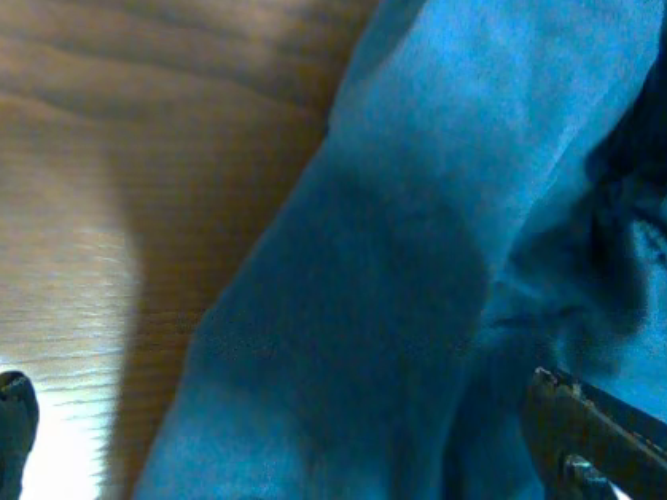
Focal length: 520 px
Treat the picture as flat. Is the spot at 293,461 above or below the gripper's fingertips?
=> Below.
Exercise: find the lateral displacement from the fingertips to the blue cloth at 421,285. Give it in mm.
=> 30 millimeters right.
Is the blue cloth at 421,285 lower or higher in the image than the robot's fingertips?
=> Higher.
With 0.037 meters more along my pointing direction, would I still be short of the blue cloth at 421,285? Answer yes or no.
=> No.
